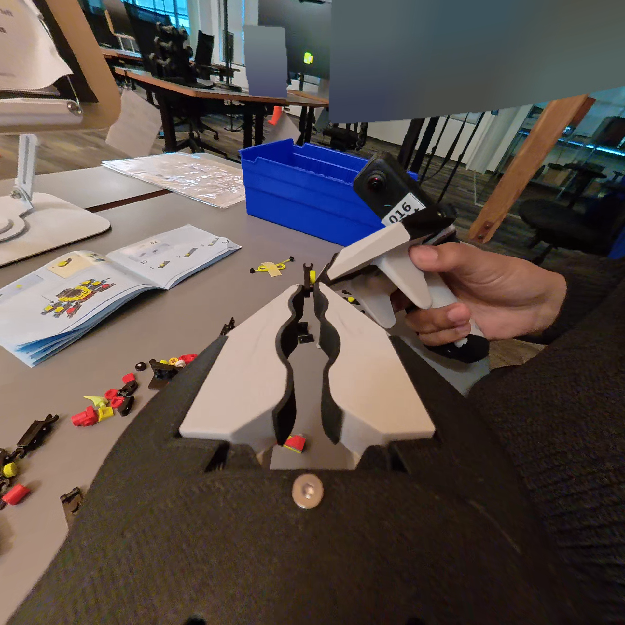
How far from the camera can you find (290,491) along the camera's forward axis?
0.05 meters

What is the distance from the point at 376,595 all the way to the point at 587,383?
200 millimetres

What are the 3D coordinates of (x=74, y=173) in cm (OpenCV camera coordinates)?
(-44.0, -25.7, 48.4)

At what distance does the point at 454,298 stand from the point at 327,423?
0.629ft

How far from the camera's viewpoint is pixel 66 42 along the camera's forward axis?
0.27 metres

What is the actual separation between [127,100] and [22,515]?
277.6 centimetres

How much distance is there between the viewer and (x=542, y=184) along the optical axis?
4.44 metres

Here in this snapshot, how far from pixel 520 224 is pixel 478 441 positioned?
13.851ft

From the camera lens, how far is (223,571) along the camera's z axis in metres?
0.04

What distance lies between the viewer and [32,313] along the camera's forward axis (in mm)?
230

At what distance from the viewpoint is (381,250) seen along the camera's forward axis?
0.16 metres

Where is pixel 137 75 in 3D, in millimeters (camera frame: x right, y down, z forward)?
(-1216, -1647, 1818)

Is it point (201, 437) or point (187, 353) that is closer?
point (201, 437)

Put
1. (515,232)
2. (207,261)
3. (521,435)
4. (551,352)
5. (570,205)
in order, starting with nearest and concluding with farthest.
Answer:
(521,435), (551,352), (207,261), (570,205), (515,232)

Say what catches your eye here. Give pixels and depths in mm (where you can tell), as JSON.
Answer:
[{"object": "table", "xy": [189, 324], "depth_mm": 269}, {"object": "small sub-assembly", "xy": [350, 297]}, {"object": "open instruction booklet", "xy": [101, 280], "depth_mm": 264}]

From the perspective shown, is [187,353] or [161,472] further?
[187,353]

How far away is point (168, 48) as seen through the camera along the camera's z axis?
5.843ft

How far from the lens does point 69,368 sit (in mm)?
213
